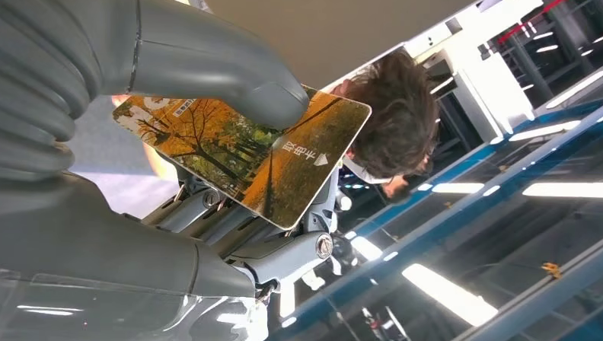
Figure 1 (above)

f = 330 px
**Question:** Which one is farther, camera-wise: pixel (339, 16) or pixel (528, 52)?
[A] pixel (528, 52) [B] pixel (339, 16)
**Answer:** [A]

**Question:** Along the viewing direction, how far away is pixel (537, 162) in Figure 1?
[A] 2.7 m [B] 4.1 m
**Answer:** [B]

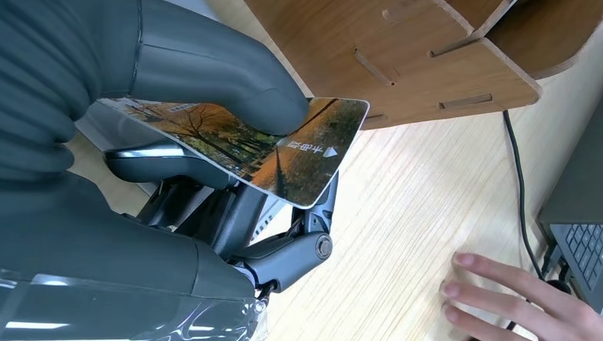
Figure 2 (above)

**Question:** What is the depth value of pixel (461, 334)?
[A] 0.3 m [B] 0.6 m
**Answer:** [A]

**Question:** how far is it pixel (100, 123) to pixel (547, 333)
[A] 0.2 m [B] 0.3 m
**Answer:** [B]

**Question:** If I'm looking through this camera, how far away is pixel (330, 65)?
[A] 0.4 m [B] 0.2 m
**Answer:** [B]

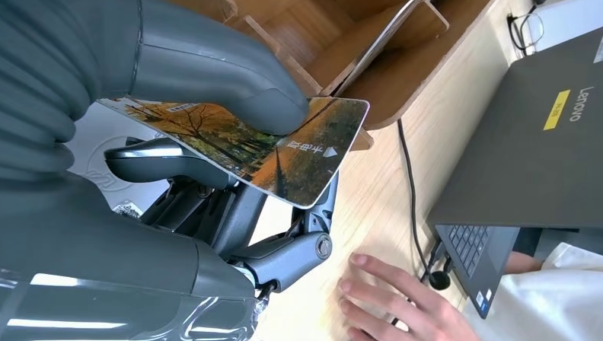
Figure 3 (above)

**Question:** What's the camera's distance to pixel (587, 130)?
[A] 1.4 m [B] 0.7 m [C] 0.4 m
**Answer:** [C]

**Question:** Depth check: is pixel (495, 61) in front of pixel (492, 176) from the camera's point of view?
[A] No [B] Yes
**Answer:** [A]

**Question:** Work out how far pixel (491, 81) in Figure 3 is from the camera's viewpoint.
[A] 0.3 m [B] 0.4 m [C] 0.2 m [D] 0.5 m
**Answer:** [D]

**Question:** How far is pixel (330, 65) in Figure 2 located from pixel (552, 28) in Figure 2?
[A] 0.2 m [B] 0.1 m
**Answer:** [B]

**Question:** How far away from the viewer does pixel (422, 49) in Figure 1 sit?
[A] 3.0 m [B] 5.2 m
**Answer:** [A]

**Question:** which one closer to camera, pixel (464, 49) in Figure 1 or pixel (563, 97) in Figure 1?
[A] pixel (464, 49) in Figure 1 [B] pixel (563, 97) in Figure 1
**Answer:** [A]

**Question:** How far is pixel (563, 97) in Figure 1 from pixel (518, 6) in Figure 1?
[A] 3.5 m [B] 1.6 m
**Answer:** [B]

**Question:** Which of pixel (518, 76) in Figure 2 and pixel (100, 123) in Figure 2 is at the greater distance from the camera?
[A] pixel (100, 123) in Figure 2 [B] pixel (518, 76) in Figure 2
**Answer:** [A]

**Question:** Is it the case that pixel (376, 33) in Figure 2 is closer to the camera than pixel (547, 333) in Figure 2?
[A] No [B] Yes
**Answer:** [B]

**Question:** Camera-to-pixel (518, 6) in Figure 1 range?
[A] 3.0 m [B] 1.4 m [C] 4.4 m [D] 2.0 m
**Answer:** [C]

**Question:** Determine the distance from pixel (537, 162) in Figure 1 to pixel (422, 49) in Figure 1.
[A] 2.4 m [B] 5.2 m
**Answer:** [A]

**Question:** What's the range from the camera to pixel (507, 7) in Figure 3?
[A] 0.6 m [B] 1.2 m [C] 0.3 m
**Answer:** [A]

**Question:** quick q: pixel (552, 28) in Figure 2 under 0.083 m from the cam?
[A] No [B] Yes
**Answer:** [A]

